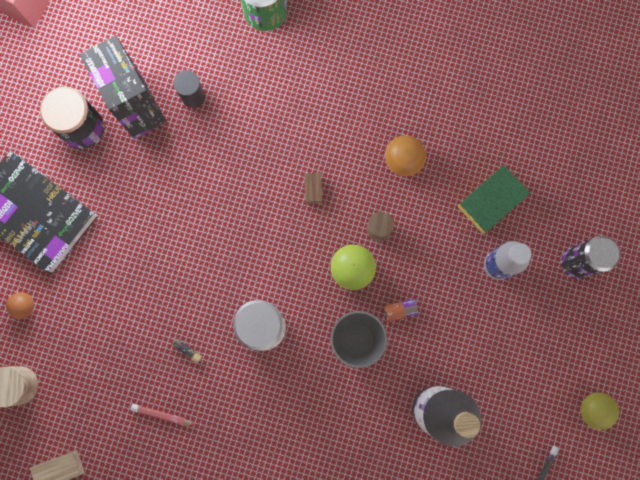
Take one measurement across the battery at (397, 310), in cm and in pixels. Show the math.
Real size: about 4.9 cm
Opposite edges: (386, 313), (416, 306)
Size in the image = sqrt((416 - 386)^2 + (313 - 306)^2) = 31 px
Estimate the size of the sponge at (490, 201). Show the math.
Real size: about 10.1 cm
Opposite edges: (471, 219), (516, 179)
Size in the image = sqrt((516 - 471)^2 + (219 - 179)^2) = 60 px
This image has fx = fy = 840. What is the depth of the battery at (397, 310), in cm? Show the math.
Depth = focal length * real size / size in the image = 840 * 4.9 / 31 = 132.8 cm
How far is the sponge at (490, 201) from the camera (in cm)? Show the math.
Depth = focal length * real size / size in the image = 840 * 10.1 / 60 = 141.4 cm
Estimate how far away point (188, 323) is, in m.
1.354
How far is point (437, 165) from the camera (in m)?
1.388
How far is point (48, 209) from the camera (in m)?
1.354
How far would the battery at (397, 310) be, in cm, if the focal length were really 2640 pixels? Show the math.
Depth = focal length * real size / size in the image = 2640 * 4.9 / 31 = 417.3 cm
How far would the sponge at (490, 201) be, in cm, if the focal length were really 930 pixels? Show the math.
Depth = focal length * real size / size in the image = 930 * 10.1 / 60 = 156.6 cm
